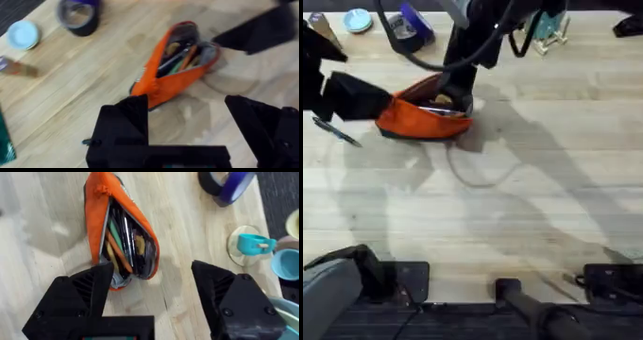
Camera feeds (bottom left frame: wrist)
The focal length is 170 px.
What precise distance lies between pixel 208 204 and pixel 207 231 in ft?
0.213

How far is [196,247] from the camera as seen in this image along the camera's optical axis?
40.3 centimetres

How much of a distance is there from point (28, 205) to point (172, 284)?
1.102 feet

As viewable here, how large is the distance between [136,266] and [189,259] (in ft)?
0.430

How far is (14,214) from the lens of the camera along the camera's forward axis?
32.3cm

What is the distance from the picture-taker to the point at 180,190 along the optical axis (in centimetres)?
39.4

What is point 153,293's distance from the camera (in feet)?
1.250

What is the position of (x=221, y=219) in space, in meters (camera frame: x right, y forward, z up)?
(0.170, 0.417, 0.082)

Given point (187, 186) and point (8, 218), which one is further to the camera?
point (187, 186)

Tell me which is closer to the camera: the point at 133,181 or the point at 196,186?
the point at 133,181

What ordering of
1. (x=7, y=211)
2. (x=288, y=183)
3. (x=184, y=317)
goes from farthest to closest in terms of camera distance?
(x=288, y=183)
(x=184, y=317)
(x=7, y=211)

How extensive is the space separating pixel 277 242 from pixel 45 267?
463 millimetres

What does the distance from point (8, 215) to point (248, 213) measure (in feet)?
1.733

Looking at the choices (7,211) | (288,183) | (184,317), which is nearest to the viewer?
(7,211)

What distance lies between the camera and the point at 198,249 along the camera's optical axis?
15.92 inches

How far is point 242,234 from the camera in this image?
0.370m

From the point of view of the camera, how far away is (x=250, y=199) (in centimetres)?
43.4

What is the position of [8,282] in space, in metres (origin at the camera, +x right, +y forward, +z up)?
(-0.269, 0.322, -0.055)

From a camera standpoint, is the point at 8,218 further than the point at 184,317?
No

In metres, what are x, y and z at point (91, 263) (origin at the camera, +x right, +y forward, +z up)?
(-0.123, 0.353, -0.021)

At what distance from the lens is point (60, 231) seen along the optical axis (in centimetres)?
34.0

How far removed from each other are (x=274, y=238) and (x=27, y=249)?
176.4cm

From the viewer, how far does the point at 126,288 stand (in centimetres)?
36.8
